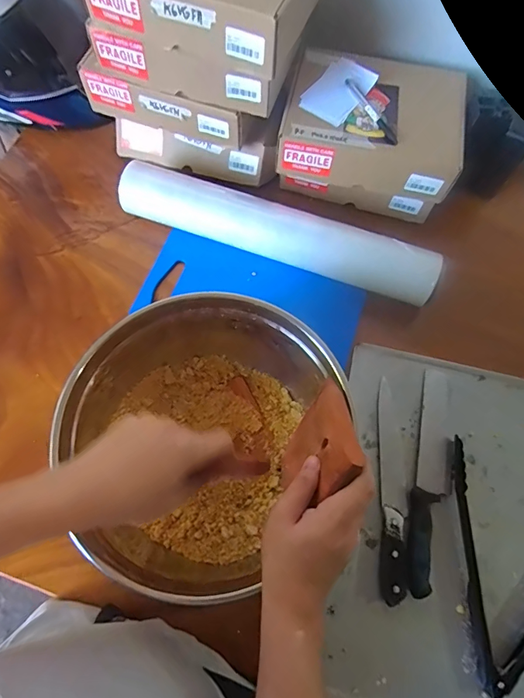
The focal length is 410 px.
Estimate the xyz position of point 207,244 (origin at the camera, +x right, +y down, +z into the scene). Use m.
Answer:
(-0.088, -0.169, 0.662)

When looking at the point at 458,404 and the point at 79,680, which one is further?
the point at 458,404

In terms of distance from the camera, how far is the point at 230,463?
0.372 meters

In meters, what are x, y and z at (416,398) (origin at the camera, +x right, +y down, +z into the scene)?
(0.228, 0.074, 0.606)

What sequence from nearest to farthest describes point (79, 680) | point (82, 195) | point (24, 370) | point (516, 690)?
1. point (79, 680)
2. point (516, 690)
3. point (24, 370)
4. point (82, 195)

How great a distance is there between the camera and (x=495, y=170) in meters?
0.674

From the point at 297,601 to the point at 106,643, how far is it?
16.3cm

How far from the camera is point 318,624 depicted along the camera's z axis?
327 mm

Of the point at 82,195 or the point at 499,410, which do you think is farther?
the point at 82,195

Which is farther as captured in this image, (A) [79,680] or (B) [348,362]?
(B) [348,362]

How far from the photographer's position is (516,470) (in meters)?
0.578

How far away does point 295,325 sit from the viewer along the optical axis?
1.560ft

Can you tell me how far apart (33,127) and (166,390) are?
1.863 feet

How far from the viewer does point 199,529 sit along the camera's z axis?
18.86 inches

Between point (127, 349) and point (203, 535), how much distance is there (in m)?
0.235

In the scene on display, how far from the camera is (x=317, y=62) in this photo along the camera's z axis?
0.640m

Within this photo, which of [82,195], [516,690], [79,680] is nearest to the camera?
[79,680]

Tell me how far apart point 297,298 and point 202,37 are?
363 millimetres

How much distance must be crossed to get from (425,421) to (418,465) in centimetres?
6.6

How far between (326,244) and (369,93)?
23.3 centimetres

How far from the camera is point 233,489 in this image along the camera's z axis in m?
0.510

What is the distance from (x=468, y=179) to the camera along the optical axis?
0.678 meters

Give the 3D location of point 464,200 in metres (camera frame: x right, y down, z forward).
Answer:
(0.354, -0.260, 0.716)
